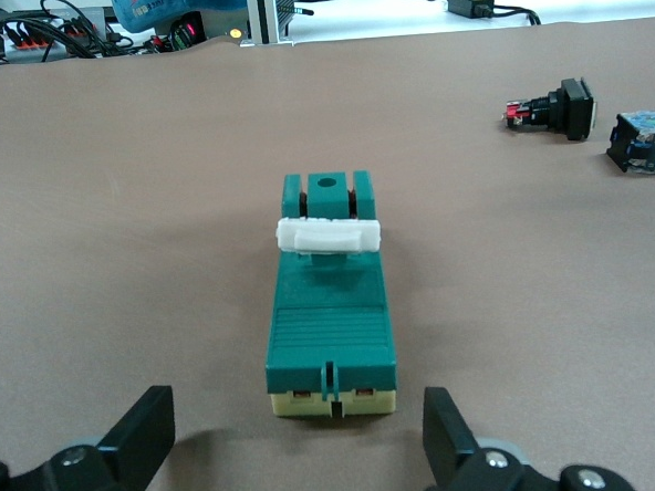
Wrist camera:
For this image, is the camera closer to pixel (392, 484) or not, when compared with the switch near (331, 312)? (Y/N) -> Y
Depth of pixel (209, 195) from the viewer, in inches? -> 11.4 inches
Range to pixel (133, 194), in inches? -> 11.7 inches
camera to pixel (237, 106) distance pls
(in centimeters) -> 43.3 centimeters
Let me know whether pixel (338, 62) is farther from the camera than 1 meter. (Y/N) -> N
